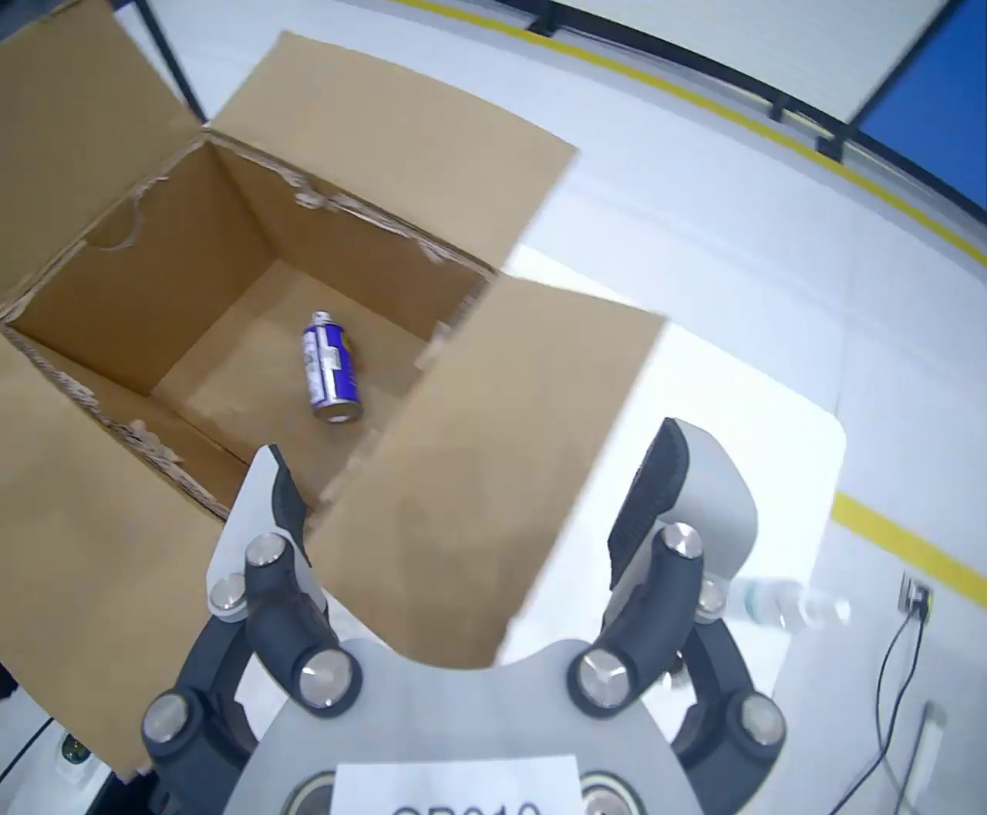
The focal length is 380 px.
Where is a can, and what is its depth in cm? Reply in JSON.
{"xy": [331, 371], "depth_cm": 36.2}
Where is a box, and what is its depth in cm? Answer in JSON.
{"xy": [116, 255], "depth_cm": 29.9}
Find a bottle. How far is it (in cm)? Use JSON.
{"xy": [779, 602], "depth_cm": 27.1}
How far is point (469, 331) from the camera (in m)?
0.246
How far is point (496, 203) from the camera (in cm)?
27.8
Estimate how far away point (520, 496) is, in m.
0.196
